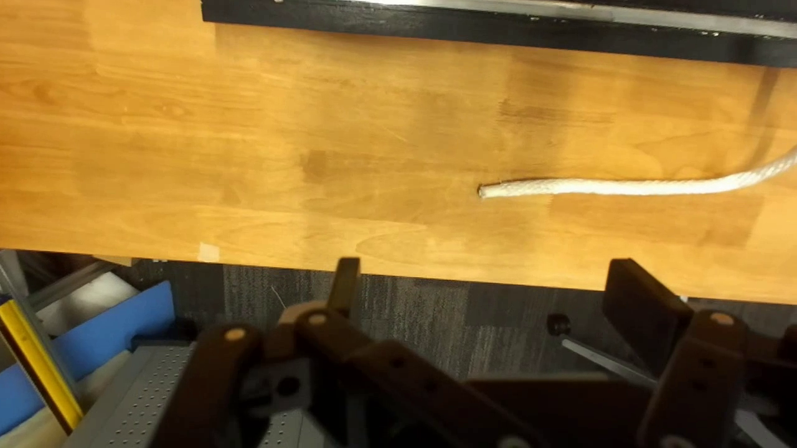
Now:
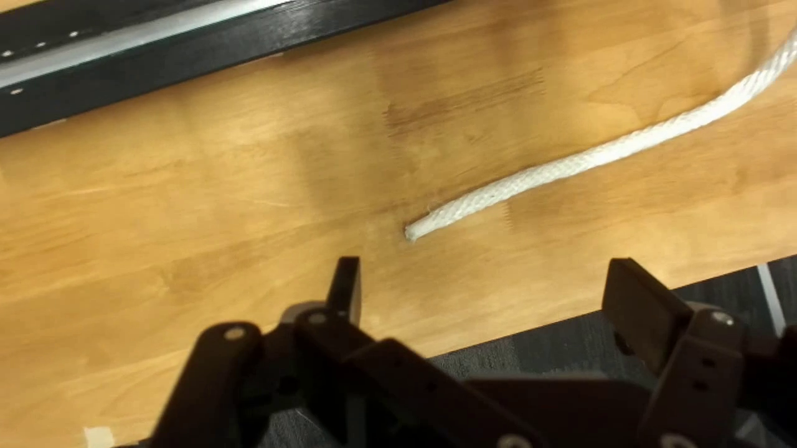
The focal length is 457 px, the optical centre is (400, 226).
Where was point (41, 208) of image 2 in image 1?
[234, 76]
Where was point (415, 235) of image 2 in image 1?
[485, 195]
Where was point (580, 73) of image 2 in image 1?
[640, 126]
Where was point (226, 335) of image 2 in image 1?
on the gripper
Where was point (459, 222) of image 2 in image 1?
[516, 197]
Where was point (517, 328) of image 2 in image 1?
[520, 281]
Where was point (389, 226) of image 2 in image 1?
[469, 181]
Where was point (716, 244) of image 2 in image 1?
[670, 274]
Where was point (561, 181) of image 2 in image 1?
[595, 195]
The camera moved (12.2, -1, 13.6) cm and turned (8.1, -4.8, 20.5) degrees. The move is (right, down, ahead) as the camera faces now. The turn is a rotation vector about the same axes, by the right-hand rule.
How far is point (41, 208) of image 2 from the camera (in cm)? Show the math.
Match in image 1: (234, 76)
Lens distortion: small
Corrected for the turn = (234, 76) rotated by (-8.1, 4.8, -20.5) degrees = (251, 203)
Parallax in x = 251 − 41 = 210 px
Pixels from centre = 251 − 400 = -149 px
Depth = (focal length × move right − pixels from centre × move ahead) ÷ parallax = (457 × 12.2 − (-149) × 13.6) ÷ 210 = (5575.4 − (-2026.4)) ÷ 210 = 7601.8 ÷ 210 = 36.2 cm
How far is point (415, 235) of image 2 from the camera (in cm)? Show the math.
Match in image 1: (485, 195)
Lens distortion: small
Corrected for the turn = (485, 195) rotated by (-8.1, 4.8, -20.5) degrees = (519, 223)
Parallax in x = 519 − 415 = 104 px
Pixels from centre = 519 − 400 = 119 px
Depth = (focal length × move right − pixels from centre × move ahead) ÷ parallax = (457 × 12.2 − 119 × 13.6) ÷ 104 = (5575.4 − 1618.4) ÷ 104 = 3957 ÷ 104 = 38.0 cm
